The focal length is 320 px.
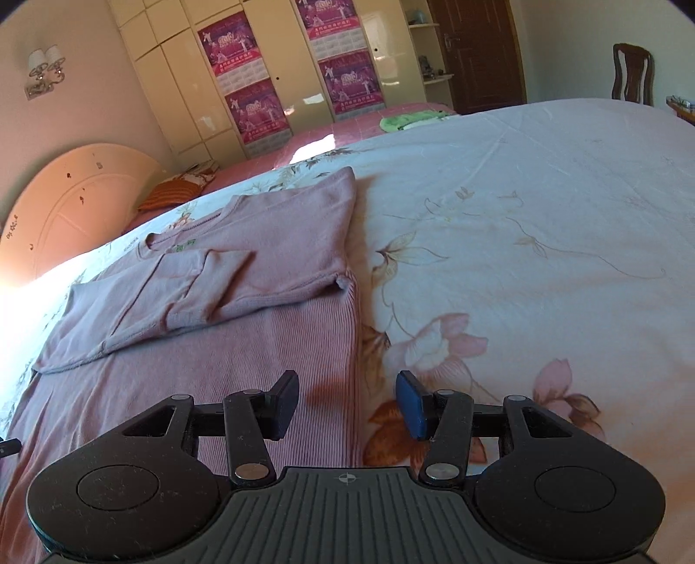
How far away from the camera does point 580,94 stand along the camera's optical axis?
1.71 meters

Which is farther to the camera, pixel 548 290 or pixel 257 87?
pixel 257 87

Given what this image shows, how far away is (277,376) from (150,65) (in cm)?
281.4

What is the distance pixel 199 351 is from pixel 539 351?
0.23 m

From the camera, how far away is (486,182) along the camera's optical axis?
27.7 centimetres

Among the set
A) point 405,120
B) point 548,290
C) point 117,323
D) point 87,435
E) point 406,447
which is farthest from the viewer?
point 405,120

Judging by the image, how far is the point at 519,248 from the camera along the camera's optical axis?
0.20 meters

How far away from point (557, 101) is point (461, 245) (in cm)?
46.9

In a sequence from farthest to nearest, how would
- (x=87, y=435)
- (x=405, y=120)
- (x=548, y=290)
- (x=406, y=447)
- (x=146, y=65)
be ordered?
(x=146, y=65) → (x=405, y=120) → (x=87, y=435) → (x=548, y=290) → (x=406, y=447)

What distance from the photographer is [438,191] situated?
0.943ft

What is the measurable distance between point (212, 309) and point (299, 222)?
0.12 m

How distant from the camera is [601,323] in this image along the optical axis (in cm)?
14.2

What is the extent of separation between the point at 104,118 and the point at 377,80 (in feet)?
6.45

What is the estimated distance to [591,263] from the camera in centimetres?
17.1

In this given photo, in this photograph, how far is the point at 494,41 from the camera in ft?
6.73

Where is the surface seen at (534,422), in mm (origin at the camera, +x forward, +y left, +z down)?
(74, -51, 33)

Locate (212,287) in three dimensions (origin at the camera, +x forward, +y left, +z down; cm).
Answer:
(27.7, 12.4, -1.2)

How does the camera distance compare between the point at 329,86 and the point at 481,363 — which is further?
the point at 329,86

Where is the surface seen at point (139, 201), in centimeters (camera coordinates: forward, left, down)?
(170.5, 134.5, -63.8)

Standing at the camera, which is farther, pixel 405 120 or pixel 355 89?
pixel 355 89

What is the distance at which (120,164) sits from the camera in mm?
1522

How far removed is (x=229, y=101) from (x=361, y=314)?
2.55 meters

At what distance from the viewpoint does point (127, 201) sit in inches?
62.61
